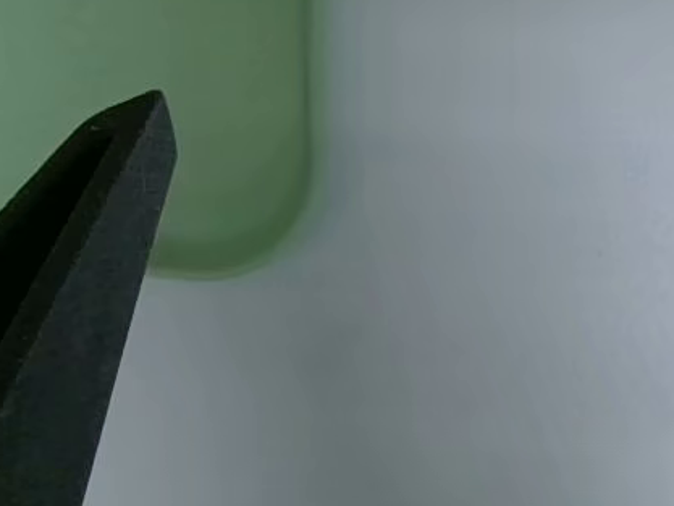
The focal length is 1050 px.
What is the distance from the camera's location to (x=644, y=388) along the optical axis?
26.9cm

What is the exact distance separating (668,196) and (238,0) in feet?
0.38

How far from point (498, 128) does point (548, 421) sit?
8.2 centimetres

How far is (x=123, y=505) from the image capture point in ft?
1.06

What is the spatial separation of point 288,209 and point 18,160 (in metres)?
0.07

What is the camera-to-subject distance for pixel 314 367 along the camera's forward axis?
0.954 ft

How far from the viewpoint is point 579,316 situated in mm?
265

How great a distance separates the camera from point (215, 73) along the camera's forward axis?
264mm

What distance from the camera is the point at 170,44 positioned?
0.26 meters

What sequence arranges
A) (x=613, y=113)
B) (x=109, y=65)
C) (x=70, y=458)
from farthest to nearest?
(x=109, y=65)
(x=613, y=113)
(x=70, y=458)

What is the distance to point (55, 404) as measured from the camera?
94mm

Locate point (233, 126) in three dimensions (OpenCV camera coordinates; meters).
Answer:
(-0.025, -0.032, 0.268)

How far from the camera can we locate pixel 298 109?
26.2 cm

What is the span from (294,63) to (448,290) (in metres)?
0.07

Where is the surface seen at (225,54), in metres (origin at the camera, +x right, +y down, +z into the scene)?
(-0.027, -0.049, 0.261)

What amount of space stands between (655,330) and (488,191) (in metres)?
0.06

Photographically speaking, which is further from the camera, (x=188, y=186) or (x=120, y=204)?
(x=188, y=186)

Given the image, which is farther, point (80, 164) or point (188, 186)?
point (188, 186)

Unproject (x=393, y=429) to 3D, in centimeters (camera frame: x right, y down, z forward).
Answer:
(1.6, 4.8, 29.2)

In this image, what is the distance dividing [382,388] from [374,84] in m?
0.08

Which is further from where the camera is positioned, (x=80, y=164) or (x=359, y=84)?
(x=359, y=84)

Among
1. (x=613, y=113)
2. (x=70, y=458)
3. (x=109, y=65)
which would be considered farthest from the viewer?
(x=109, y=65)

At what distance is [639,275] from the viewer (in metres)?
0.26
